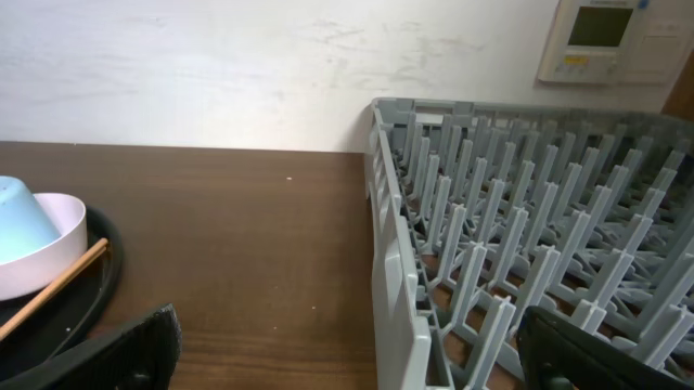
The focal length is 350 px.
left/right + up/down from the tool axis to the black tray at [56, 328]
Left 23.3 centimeters and down 14.6 centimeters.
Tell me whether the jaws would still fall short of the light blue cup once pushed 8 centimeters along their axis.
Yep.
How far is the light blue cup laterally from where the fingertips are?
Left 27.6 centimeters.
